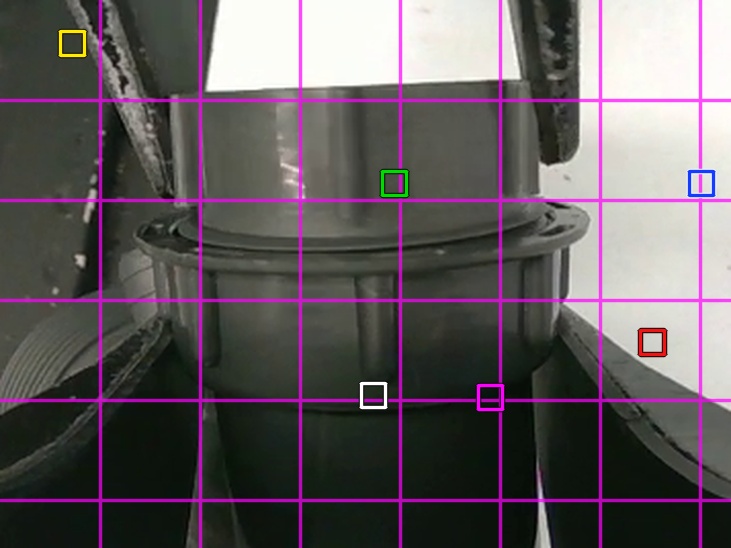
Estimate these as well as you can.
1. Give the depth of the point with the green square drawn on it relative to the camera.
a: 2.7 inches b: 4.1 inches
b
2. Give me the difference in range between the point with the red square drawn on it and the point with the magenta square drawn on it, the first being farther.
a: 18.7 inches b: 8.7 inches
b
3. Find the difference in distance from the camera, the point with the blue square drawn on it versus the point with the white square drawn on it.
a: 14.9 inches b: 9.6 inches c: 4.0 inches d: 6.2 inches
b
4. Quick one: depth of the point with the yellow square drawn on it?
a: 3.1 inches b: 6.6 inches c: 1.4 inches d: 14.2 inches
d
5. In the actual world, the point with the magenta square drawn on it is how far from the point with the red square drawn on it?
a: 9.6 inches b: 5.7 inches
a
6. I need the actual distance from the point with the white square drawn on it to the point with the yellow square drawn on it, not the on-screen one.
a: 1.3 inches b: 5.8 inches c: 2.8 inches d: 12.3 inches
d
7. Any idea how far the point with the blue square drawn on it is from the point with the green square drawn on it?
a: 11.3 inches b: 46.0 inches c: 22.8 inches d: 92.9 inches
a
